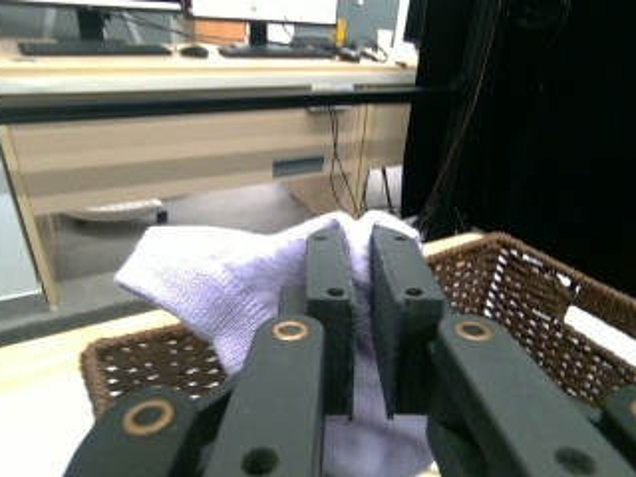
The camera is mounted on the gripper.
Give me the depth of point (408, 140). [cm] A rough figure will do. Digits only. 167
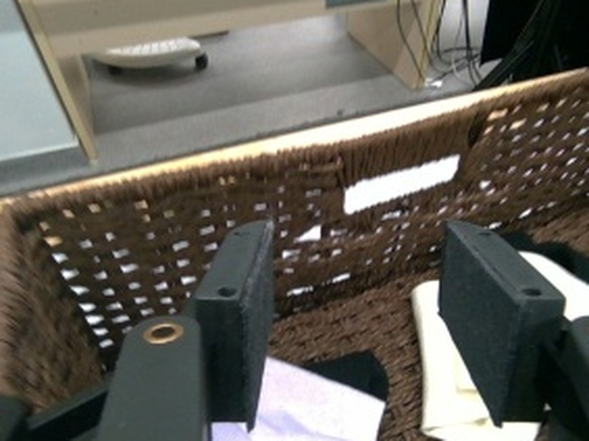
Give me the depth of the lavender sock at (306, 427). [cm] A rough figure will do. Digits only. 20
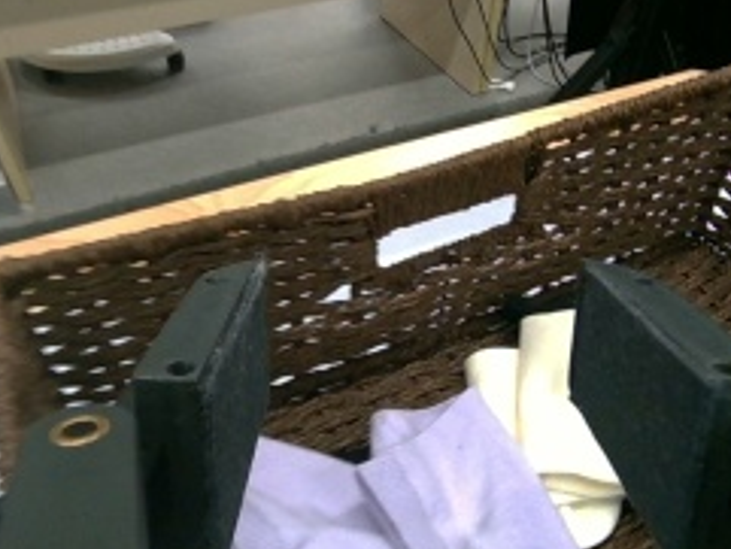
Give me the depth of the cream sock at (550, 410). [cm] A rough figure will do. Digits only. 30
